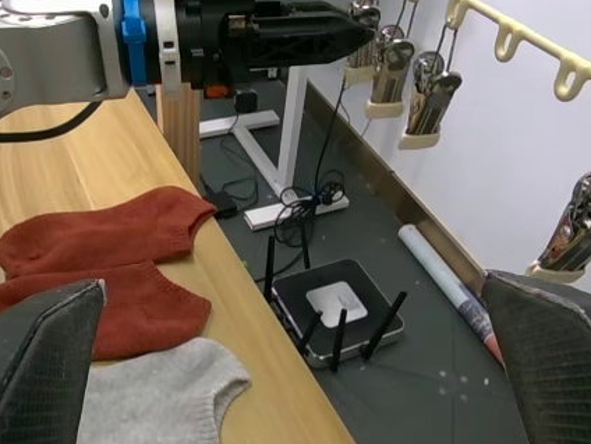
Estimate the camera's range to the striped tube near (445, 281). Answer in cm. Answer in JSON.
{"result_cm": 133.6}
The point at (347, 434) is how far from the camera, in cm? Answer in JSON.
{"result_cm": 39.1}
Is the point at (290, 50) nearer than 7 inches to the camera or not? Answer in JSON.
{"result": false}
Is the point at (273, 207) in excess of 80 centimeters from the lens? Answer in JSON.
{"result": true}
